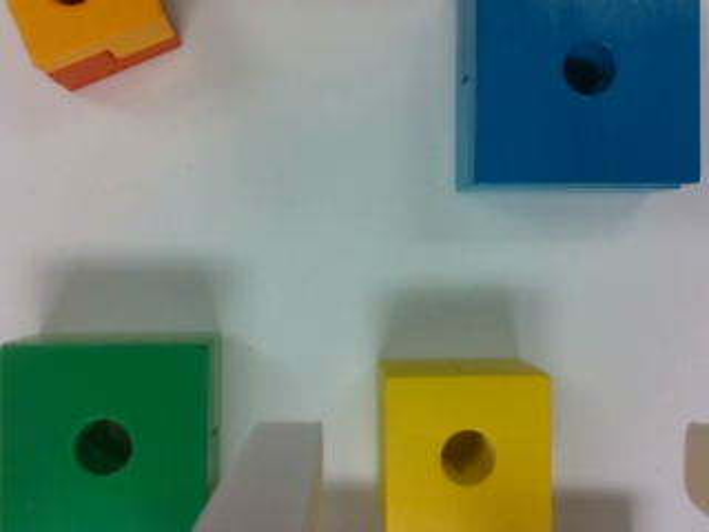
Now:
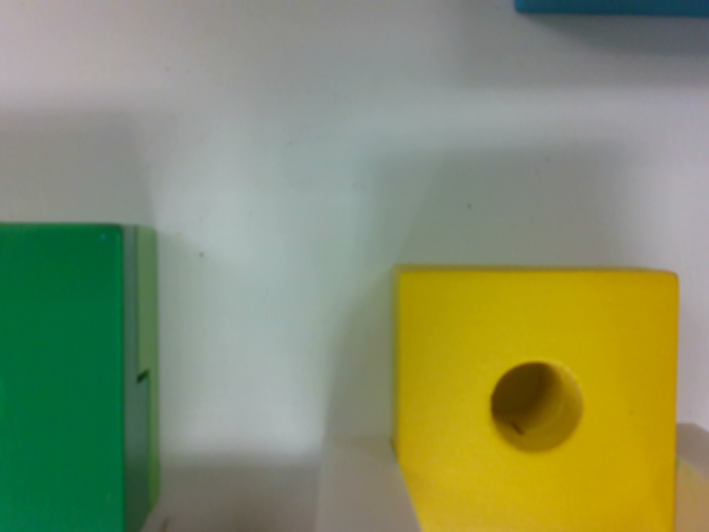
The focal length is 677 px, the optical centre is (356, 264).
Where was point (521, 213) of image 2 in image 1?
[460, 325]
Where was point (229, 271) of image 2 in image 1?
[267, 360]
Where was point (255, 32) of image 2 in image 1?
[288, 207]
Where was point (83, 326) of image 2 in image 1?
[183, 405]
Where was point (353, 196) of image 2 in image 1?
[349, 312]
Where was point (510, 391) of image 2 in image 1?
[448, 444]
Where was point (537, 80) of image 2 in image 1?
[471, 238]
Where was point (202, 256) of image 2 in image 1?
[250, 350]
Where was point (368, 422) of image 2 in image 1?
[356, 461]
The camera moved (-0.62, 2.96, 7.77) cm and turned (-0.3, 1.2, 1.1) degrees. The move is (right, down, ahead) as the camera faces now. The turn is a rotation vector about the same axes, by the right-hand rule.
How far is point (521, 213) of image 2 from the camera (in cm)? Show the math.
Match in image 1: (460, 325)
Lens distortion: small
Corrected for the turn = (460, 325) rotated by (0.3, -1.2, -1.1) degrees = (447, 319)
Shift in y = 319 − 213 = 106 px
Pixels from centre = 319 − 264 = 55 px
Depth = (focal length × move down − pixels from centre × move ahead) ÷ shift = (677 × 2.96 − 55 × 7.77) ÷ 106 = (2003.92 − 427.35) ÷ 106 = 1576.57 ÷ 106 = 14.9 cm
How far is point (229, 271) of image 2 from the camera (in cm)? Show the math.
Match in image 1: (267, 360)
Lens distortion: small
Corrected for the turn = (267, 360) rotated by (0.3, -1.2, -1.1) degrees = (254, 358)
Shift in y = 358 − 271 = 87 px
Pixels from centre = 358 − 264 = 94 px
Depth = (focal length × move down − pixels from centre × move ahead) ÷ shift = (677 × 2.96 − 94 × 7.77) ÷ 87 = (2003.92 − 730.38) ÷ 87 = 1273.54 ÷ 87 = 14.6 cm
